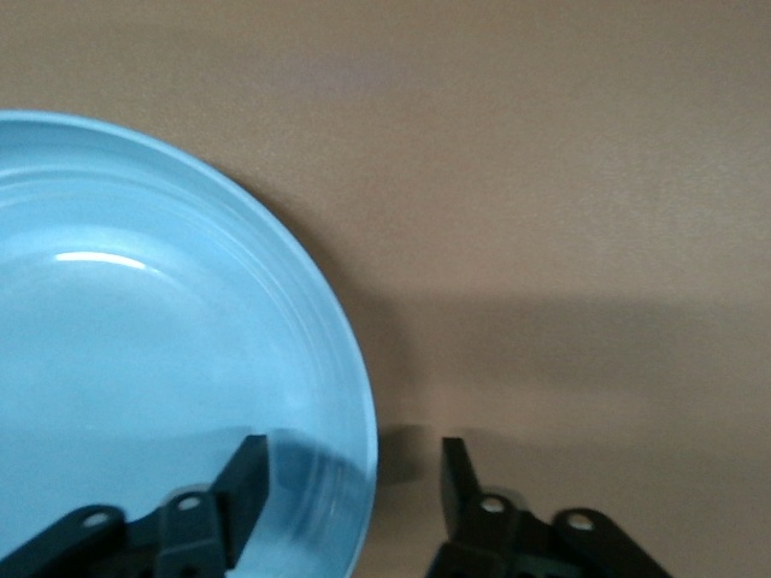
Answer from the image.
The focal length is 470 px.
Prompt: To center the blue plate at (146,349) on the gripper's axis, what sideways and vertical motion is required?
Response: Left: 0.070 m / up: 0.041 m.

